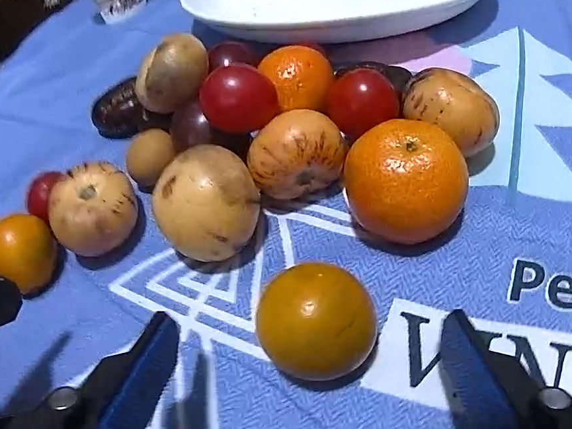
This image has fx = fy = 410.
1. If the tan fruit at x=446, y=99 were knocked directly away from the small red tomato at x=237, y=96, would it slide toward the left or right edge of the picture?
right
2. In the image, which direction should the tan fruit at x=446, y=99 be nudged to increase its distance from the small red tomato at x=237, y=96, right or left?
right
